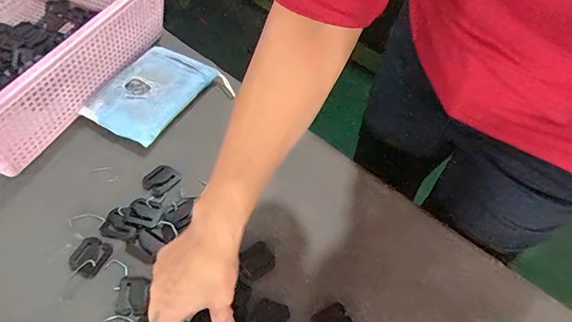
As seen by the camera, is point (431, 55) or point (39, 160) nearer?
point (431, 55)

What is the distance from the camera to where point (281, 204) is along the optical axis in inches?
19.42

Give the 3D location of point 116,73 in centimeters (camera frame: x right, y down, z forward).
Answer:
(-24.1, -12.4, 59.1)

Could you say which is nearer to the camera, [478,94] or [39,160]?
[478,94]

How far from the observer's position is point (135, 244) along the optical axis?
457mm

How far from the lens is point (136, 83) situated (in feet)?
1.862

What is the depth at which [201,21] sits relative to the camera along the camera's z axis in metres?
1.774

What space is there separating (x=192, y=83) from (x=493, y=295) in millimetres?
463

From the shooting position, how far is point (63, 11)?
2.261 ft

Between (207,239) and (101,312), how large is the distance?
0.537 feet

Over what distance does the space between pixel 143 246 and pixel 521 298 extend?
0.415 meters

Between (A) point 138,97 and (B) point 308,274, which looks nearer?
(B) point 308,274

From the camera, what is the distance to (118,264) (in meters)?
0.443

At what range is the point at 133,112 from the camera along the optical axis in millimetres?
542

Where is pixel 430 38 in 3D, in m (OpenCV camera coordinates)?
(0.144, -0.122, 0.414)

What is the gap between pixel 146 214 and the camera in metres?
0.479

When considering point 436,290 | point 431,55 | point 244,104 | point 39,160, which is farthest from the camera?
point 39,160

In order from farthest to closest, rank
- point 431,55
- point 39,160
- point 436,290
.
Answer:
1. point 39,160
2. point 436,290
3. point 431,55

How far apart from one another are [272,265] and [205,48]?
155.0cm

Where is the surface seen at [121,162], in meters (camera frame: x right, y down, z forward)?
(-0.208, 0.002, 0.524)

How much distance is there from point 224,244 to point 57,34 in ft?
1.656

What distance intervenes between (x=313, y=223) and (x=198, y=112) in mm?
239

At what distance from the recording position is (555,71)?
292 millimetres
